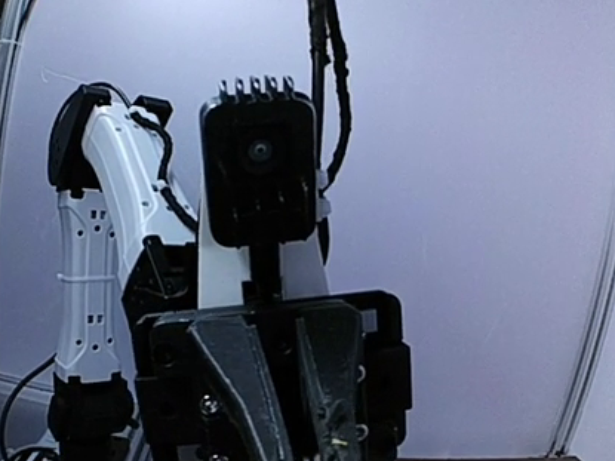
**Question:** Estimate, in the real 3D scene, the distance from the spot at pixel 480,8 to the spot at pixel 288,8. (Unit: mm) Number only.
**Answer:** 298

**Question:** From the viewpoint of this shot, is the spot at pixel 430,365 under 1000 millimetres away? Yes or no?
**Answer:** Yes.

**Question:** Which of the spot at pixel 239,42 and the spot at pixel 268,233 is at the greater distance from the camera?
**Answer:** spot at pixel 239,42

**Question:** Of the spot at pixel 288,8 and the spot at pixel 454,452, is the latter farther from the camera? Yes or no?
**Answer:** Yes.

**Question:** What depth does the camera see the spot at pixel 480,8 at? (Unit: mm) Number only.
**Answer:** 700

